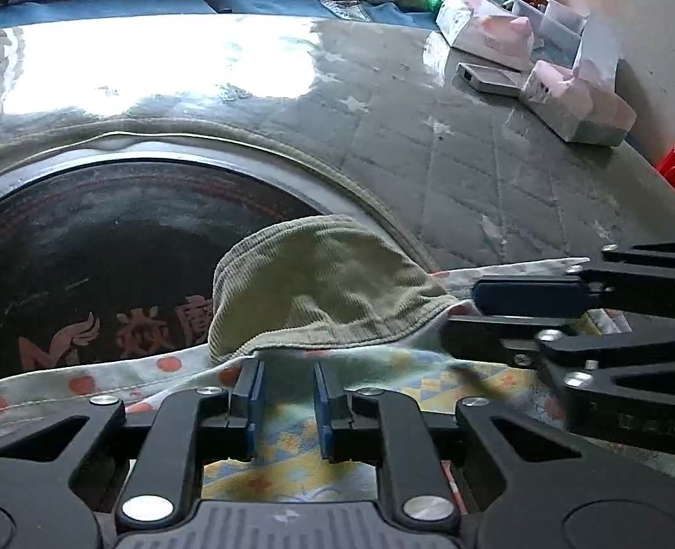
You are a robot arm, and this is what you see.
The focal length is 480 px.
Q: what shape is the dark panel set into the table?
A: round, partly out of view
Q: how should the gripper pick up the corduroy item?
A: pinch a fold of the soft fabric gently and lift it slowly so it doesn't drag the cloth underneath.
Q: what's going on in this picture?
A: black gripper jaws are in front of an olive-green corduroy item and a patterned cloth on a table with a shiny grey quilted cover, with tissue packs near the far edge.
Q: Find the distance between the round dark inset at [61, 266] and the camera. (in mm) Roughly is fine. Say it as you would aloud.
A: One hundred ninety millimetres
